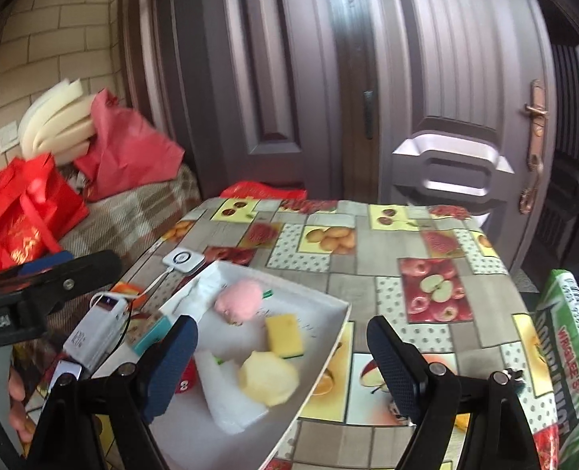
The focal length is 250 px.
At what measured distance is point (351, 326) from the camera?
1.108ft

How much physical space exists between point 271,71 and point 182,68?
12.28 inches

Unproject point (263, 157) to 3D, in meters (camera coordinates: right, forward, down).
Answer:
(-0.098, 0.929, -0.305)

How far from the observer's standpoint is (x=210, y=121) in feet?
2.807

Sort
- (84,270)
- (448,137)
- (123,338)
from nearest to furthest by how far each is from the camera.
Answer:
(84,270) → (123,338) → (448,137)

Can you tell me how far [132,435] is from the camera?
3.8 centimetres

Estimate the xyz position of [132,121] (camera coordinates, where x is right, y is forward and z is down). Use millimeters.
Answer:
(-451, 551, -340)

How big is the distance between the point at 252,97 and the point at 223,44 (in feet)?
0.866

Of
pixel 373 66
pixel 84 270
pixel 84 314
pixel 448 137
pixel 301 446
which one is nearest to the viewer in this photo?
pixel 84 270

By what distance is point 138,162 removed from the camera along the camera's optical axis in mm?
563

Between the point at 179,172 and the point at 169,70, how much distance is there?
391mm

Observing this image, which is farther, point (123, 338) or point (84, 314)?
point (84, 314)

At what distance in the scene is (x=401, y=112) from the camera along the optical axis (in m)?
0.700

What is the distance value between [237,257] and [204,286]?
13.6 cm

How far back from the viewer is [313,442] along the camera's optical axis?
7.74 inches

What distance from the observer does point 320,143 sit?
0.827 metres

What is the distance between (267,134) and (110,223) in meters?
0.626

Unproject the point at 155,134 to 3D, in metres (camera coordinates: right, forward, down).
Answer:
(-0.395, 0.610, -0.307)

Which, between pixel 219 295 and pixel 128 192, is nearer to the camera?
pixel 219 295

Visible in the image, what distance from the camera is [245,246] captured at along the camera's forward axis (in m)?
0.530

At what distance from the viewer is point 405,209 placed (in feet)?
2.016

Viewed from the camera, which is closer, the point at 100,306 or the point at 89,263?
the point at 89,263

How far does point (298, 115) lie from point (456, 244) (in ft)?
2.140
